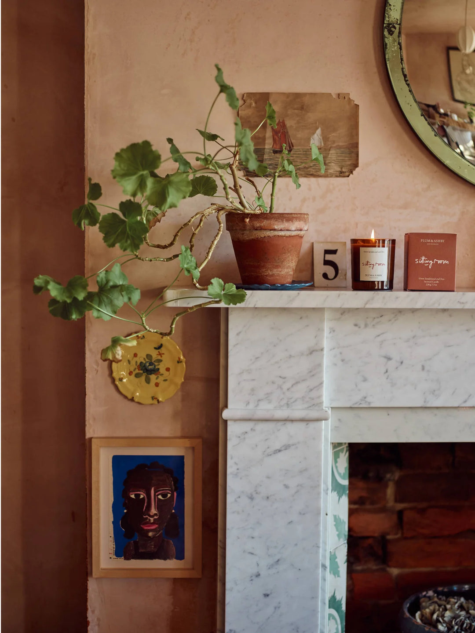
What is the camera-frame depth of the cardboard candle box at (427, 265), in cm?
105.5
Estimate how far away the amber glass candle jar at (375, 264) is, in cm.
104.7
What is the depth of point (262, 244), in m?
1.039
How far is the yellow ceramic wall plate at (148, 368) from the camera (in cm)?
117.4
